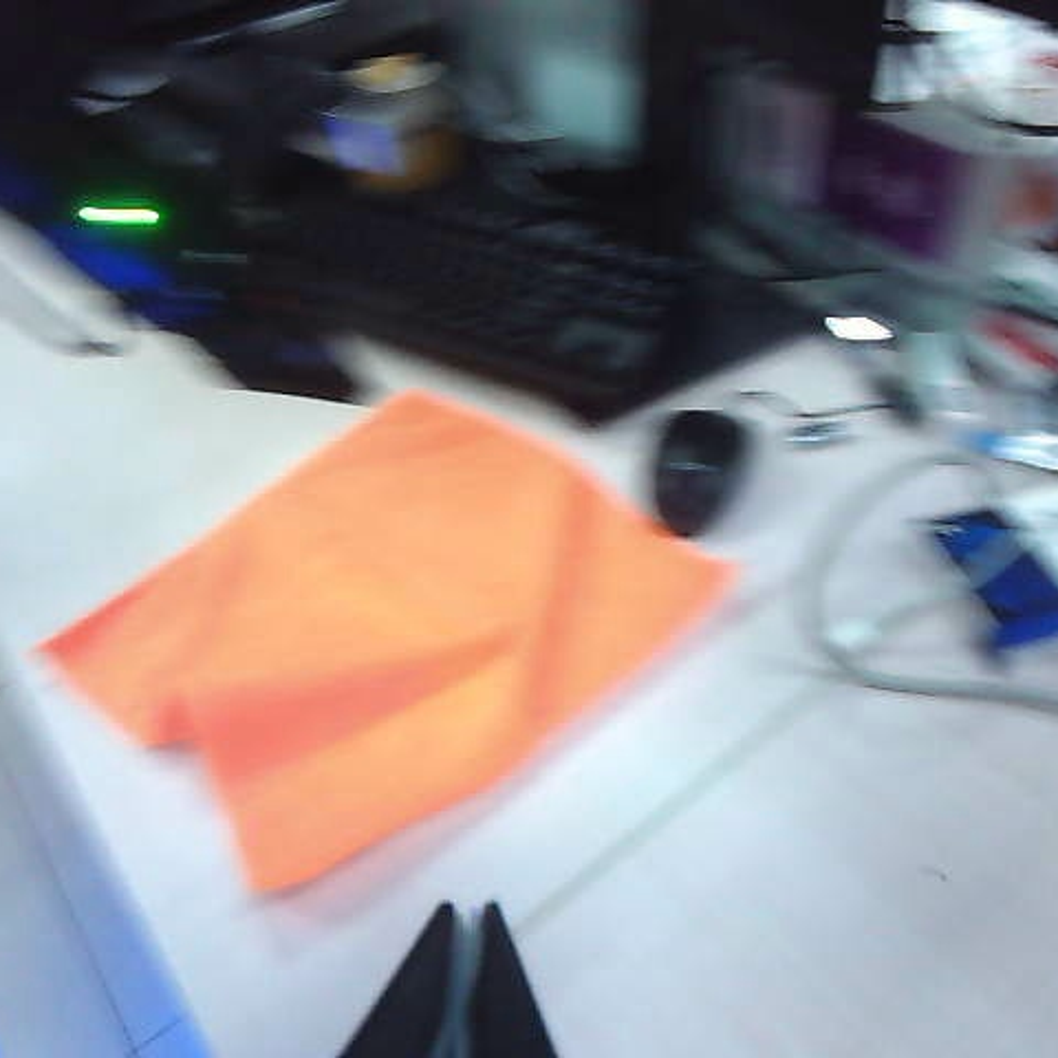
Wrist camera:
- As seen in the frame, should the green light be carried up or down to reach the orange rag?
- down
- Direction in the image for moving the green light to the black mouse? Answer up or down.
- down
- For the green light, the stationary target, which direction must the orange rag be moved horizontally in the image?
- left
- Pretend the robot grabs the black mouse and brings it to the orange rag. Does the gripper carry it left or right in the frame?
- left
- To get to the green light, which way along the depth axis does the black mouse move, closer to the camera or farther from it?
- closer
